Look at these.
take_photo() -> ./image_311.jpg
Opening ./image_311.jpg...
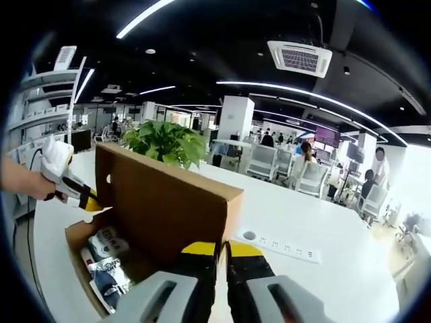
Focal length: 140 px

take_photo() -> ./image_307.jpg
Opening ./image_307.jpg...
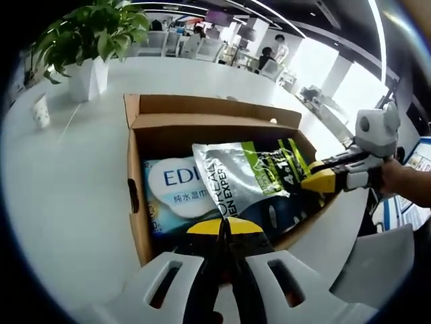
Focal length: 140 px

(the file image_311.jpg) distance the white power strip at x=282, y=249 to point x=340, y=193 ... 391 cm
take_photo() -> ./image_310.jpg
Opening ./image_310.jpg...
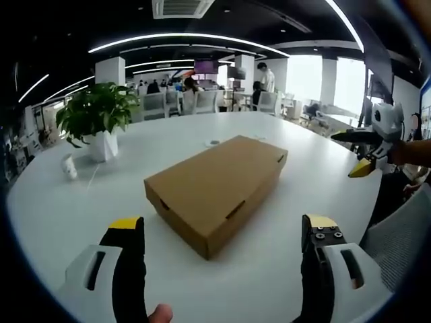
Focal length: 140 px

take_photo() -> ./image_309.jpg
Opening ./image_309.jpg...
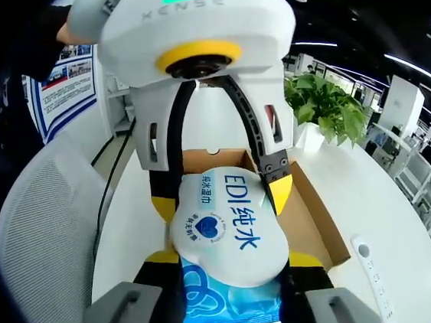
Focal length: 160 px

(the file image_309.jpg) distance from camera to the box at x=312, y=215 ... 30 cm
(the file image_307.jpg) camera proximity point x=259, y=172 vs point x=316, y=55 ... Point x=259, y=172
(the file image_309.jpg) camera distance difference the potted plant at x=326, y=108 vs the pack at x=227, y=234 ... 34 cm
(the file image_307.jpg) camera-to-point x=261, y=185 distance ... 15 cm
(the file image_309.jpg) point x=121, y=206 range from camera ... 32 cm
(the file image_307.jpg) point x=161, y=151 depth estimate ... 16 cm
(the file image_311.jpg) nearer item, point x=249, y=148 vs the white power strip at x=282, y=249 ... The white power strip at x=282, y=249
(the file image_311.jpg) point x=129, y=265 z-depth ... 17 cm
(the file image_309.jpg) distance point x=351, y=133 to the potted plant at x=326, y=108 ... 12 cm
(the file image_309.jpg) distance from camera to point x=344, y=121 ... 39 cm
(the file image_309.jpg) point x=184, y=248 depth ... 8 cm
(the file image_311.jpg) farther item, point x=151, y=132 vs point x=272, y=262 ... Point x=151, y=132
